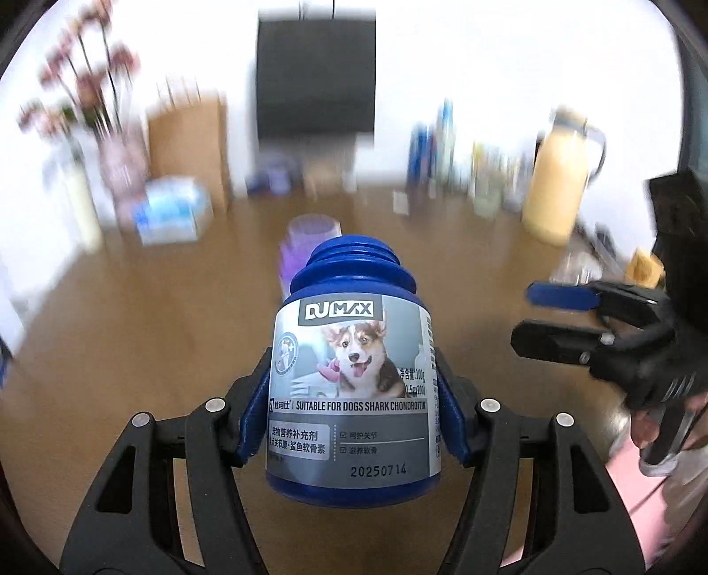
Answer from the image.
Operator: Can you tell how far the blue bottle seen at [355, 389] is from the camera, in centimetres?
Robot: approx. 7.3 cm
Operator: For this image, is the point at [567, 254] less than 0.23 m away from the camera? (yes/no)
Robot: no
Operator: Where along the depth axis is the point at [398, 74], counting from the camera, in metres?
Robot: approx. 0.579 m
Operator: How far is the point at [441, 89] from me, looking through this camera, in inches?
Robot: approx. 24.7 in
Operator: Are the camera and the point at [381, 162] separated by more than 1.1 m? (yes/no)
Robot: no
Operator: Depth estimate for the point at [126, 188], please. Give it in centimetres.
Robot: approx. 42.2 cm
